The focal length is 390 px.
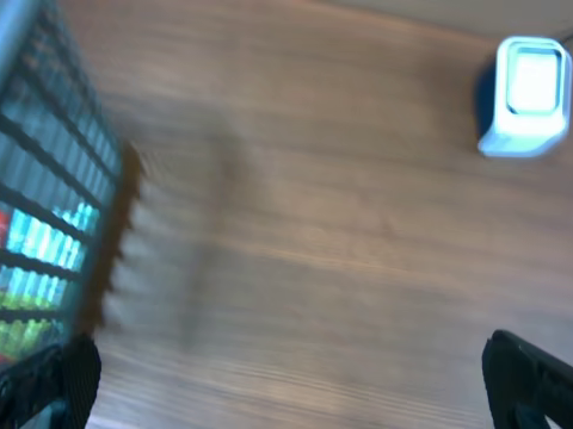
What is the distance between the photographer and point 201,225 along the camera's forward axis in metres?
0.460

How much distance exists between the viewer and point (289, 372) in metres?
0.421

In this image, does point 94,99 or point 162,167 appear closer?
point 94,99

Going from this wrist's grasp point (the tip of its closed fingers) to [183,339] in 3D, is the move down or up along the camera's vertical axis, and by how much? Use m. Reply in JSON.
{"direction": "down", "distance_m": 0.102}

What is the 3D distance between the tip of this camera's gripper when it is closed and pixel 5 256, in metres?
0.255

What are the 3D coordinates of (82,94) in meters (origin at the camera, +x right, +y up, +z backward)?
(-0.163, 0.096, -0.313)

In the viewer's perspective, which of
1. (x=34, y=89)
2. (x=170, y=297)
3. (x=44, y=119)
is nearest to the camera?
(x=34, y=89)

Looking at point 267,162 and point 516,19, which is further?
point 516,19

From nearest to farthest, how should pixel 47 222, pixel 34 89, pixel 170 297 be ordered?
pixel 34 89 → pixel 47 222 → pixel 170 297

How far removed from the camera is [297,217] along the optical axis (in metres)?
0.471

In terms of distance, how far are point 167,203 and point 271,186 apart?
0.126 metres

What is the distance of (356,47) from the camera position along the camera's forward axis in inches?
21.51

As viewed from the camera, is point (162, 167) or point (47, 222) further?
point (162, 167)

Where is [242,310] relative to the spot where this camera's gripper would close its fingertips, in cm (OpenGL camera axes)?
(-5.0, -7.4, -34.1)

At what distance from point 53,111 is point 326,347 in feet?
1.123

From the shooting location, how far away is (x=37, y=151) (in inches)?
10.63

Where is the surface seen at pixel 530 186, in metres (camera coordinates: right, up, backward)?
(0.323, 0.037, -0.503)

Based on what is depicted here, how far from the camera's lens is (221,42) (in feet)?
1.755

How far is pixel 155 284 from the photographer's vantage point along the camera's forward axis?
17.27 inches

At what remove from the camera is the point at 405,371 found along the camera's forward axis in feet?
1.407

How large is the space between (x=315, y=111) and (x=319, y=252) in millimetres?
189

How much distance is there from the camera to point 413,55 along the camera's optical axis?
21.60 inches

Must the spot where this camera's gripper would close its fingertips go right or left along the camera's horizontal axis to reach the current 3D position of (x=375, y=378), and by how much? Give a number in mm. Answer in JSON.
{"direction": "right", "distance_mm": 97}

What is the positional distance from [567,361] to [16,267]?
1.855 ft

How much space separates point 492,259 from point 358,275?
171 mm

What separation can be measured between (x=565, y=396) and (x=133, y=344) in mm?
427

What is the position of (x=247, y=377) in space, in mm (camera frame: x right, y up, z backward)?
(-42, -176, -417)
